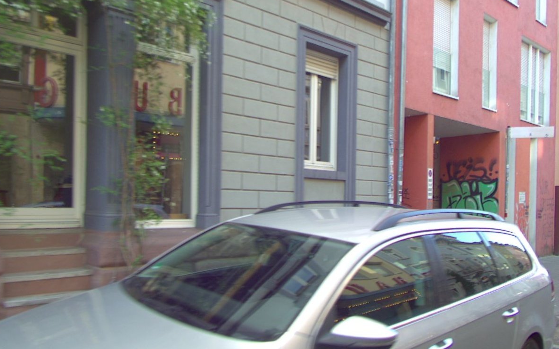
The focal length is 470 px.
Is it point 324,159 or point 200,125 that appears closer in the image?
point 200,125

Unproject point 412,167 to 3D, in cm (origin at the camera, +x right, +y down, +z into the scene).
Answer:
(273, -13, 974)

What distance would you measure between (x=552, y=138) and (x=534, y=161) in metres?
1.07

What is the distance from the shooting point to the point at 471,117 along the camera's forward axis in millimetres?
10555

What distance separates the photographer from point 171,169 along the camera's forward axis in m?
6.82

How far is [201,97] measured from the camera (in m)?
6.20

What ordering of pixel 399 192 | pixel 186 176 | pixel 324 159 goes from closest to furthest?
pixel 186 176 < pixel 324 159 < pixel 399 192

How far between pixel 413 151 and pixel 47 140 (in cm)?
714

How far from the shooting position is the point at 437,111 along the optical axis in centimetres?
964

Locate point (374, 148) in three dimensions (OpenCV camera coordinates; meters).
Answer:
(1.65, -0.44, 8.29)

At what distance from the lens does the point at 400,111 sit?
8765 mm

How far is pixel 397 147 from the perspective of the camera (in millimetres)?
8713

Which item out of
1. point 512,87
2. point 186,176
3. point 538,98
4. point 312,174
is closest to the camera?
point 186,176

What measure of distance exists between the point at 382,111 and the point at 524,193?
247 inches

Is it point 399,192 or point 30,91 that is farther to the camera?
point 30,91

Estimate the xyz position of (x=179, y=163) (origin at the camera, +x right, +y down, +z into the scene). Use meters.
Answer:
(-1.43, -0.14, 6.64)

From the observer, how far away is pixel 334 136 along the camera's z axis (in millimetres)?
8073

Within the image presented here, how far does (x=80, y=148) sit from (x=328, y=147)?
4146 millimetres

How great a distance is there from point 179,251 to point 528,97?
12.7 metres

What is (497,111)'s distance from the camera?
11.3 m

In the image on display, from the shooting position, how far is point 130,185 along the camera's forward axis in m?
5.27

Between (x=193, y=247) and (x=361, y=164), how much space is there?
5.32 meters

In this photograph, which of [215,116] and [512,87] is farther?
[512,87]
